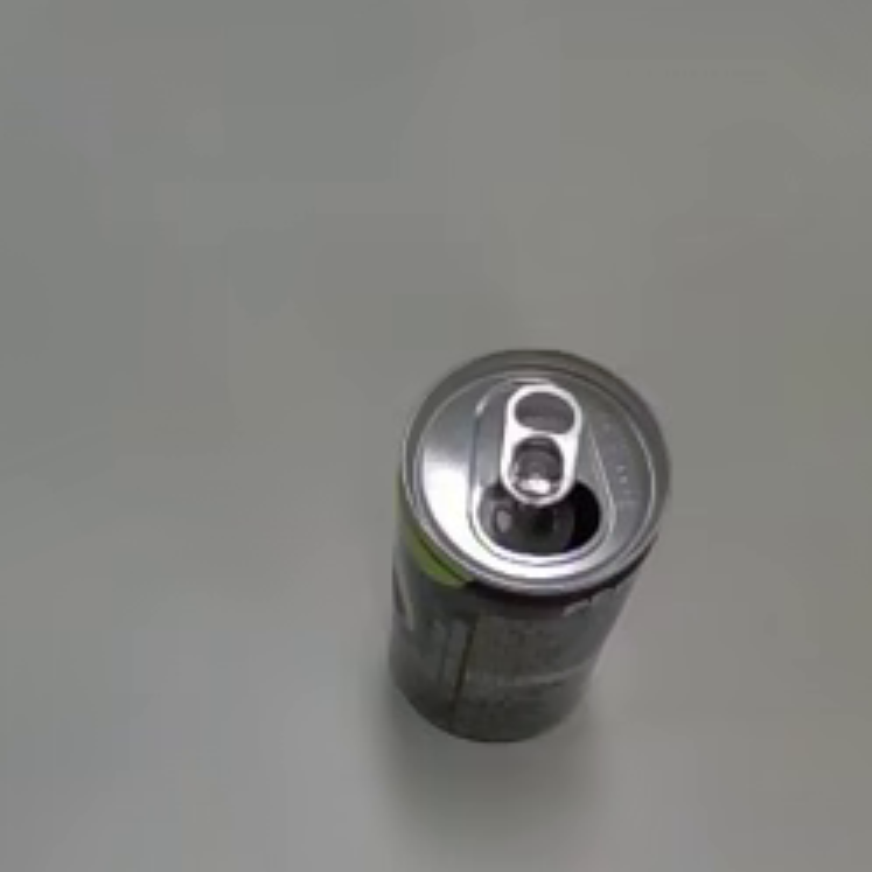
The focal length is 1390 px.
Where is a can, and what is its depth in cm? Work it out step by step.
Pixel: (523, 516)
Opposite edges: (395, 538), (647, 555)
Apparent span = √((647 − 395)² + (555 − 538)²) = 253 px
Real span ≈ 4.9 cm
Depth = focal length × real span / apparent span = 1390 × 4.9 / 253 = 26.9 cm
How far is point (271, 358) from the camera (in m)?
0.37
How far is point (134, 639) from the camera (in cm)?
33.5
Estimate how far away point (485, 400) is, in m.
0.26
